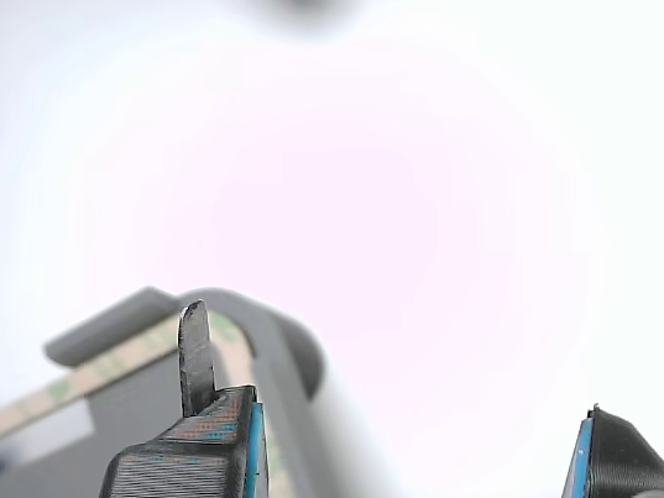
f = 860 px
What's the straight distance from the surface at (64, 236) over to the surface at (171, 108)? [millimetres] About 84mm apart.
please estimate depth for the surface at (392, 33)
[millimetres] Its depth is about 374mm.
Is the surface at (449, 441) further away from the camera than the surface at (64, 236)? No
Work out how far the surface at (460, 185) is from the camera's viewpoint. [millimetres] Close to 348mm.
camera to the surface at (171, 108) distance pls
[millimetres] The camera is 406mm from the surface at (171, 108).
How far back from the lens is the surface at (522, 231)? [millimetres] Close to 335mm.
